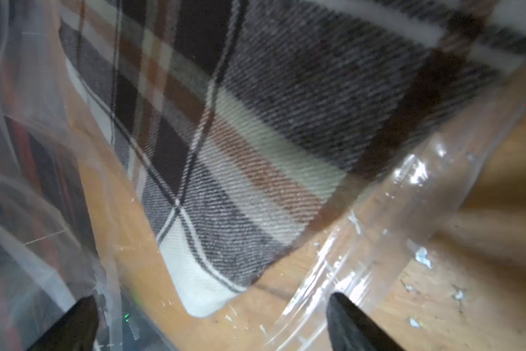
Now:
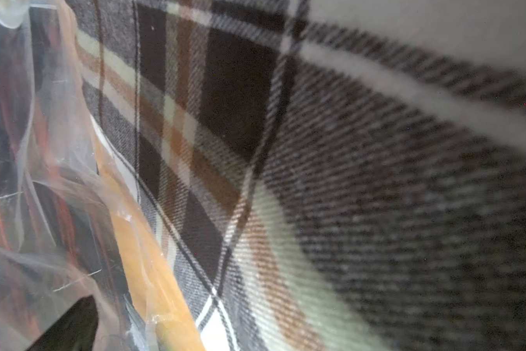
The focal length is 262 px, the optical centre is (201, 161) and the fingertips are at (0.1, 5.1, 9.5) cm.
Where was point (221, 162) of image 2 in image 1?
[190, 81]
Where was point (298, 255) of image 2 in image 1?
[260, 126]
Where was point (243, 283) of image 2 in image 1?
[210, 173]
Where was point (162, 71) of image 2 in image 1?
[144, 6]
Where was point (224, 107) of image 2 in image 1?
[195, 32]
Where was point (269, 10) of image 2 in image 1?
out of view
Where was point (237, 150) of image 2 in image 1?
[203, 68]
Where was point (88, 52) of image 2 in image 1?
out of view
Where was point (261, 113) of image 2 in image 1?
[224, 32]
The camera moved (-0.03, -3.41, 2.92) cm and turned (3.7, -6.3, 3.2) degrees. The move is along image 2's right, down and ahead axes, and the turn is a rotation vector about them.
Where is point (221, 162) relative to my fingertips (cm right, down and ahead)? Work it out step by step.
In image 1: (190, 81)
Lens distortion: small, but non-square pixels can throw off triangulation
Depth by eye ≈ 12.9 cm
Right of the camera = (x - centre x) × depth / focal length = (221 - 201) × 12.9 / 262 = 1.0 cm
Down from the camera = (y - centre y) × depth / focal length = (162 - 161) × 12.9 / 262 = 0.0 cm
Offset = (right, down, depth) - fingertips = (1.0, 0.0, 12.9) - (0.1, 5.1, 9.5) = (0.9, -5.1, 3.4) cm
Between the fingers? no
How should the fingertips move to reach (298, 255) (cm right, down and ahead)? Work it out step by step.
In image 1: (260, 126)
Lens distortion: small, but non-square pixels can throw off triangulation
Depth by eye ≈ 9.6 cm
Right of the camera ≈ 3.6 cm
Down from the camera ≈ 3.2 cm
Offset = (right, down, depth) - fingertips = (3.6, 3.2, 9.6) - (0.1, 5.1, 9.5) = (3.5, -1.9, 0.1) cm
Between the fingers? maybe
